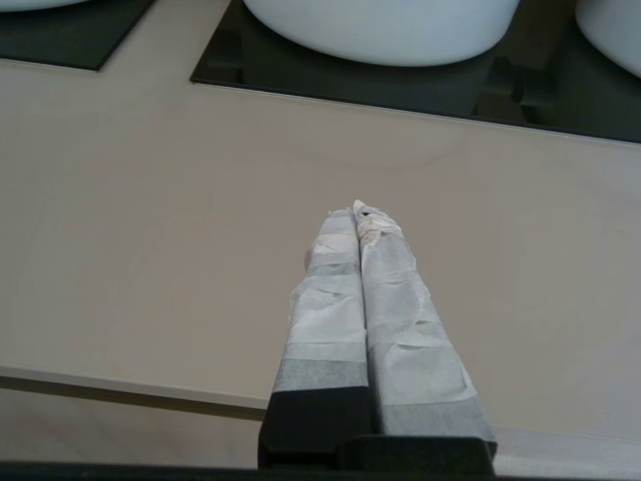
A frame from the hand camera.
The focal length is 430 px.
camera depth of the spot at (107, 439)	0.220 metres
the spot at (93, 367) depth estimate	0.237 metres
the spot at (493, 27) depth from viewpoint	0.426 metres
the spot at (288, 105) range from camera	0.375 metres
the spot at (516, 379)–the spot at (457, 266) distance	0.079 metres
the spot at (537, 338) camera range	0.264 metres
